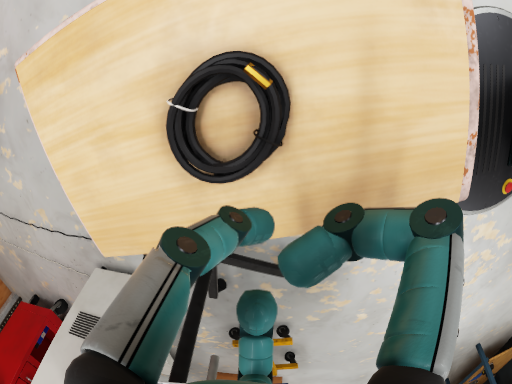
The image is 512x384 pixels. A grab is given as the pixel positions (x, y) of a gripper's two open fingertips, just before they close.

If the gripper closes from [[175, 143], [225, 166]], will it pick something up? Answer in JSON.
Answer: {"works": false, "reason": "too_narrow"}

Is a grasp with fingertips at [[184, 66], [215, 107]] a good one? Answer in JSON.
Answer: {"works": true}

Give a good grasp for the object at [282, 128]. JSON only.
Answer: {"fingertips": [[178, 51], [224, 120]]}

